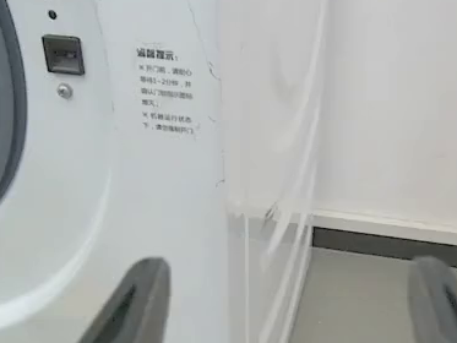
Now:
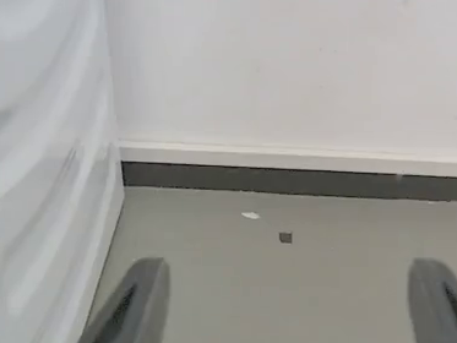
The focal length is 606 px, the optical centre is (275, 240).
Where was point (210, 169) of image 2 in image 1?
[387, 241]
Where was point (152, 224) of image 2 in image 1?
[335, 284]
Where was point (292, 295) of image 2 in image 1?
out of view
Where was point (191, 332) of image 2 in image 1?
out of view
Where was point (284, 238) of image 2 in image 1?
hidden
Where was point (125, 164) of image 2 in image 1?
[315, 229]
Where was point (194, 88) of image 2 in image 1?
[383, 173]
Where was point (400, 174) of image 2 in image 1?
out of view
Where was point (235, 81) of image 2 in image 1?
[420, 169]
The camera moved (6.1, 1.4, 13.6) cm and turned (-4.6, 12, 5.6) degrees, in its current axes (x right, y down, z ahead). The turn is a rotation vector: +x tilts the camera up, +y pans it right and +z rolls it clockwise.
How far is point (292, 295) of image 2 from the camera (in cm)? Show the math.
Match in image 1: out of view, so can't triangulate
Depth by eye ≈ 71.0 cm
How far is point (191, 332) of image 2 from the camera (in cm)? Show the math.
Match in image 1: out of view, so can't triangulate
Depth by eye ≈ 65.8 cm
